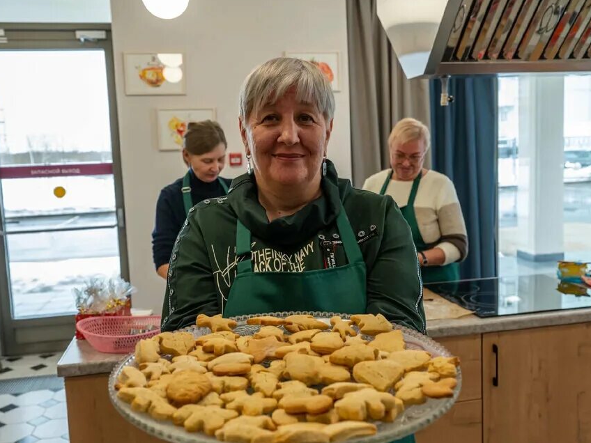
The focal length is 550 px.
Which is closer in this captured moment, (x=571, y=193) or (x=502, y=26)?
(x=502, y=26)

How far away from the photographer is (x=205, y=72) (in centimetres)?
359

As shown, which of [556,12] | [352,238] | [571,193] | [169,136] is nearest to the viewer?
[352,238]

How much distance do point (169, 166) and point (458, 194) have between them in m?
2.14

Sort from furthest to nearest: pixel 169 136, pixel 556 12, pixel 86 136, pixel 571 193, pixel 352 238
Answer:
pixel 571 193, pixel 86 136, pixel 169 136, pixel 556 12, pixel 352 238

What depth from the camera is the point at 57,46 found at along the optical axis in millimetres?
4077

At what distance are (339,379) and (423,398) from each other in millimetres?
139

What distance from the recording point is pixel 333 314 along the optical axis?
1.14 m

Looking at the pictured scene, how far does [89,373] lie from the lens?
167 cm

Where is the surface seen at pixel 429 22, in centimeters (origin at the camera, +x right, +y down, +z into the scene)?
(42, -63, 172)

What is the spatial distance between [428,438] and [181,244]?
121 cm

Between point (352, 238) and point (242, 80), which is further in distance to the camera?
point (242, 80)

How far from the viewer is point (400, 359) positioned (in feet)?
3.00

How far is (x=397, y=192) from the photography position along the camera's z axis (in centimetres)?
265

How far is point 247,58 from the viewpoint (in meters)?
3.64

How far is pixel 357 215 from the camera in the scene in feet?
4.05

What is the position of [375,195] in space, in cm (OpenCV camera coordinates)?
(19, -6, 128)

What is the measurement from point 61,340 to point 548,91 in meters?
4.93

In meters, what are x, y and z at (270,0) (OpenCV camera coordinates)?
(-0.16, -1.46, 3.63)

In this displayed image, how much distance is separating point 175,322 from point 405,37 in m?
1.20

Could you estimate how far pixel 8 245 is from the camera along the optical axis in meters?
4.21

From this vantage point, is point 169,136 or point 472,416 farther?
point 169,136

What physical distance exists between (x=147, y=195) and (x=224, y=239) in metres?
2.53
